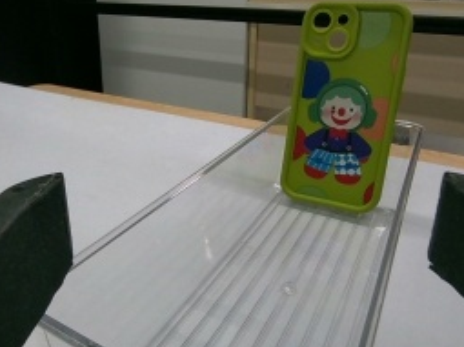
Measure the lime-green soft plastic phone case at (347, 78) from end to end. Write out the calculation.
Actual span ~ 14.6 cm
Endpoints: (327, 203), (360, 5)
Span in pixels = sqrt((360 - 327)**2 + (203 - 5)**2) = 201 px
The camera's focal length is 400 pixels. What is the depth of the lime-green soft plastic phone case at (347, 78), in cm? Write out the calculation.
Depth = focal length * actual span / span in pixels = 400 * 14.6 / 201 = 29.1 cm
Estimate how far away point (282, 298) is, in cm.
21.8
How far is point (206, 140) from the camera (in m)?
0.444
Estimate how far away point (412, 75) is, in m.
1.315
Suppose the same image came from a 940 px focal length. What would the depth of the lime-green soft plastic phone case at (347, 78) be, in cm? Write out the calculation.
Depth = focal length * actual span / span in pixels = 940 * 14.6 / 201 = 68.3 cm
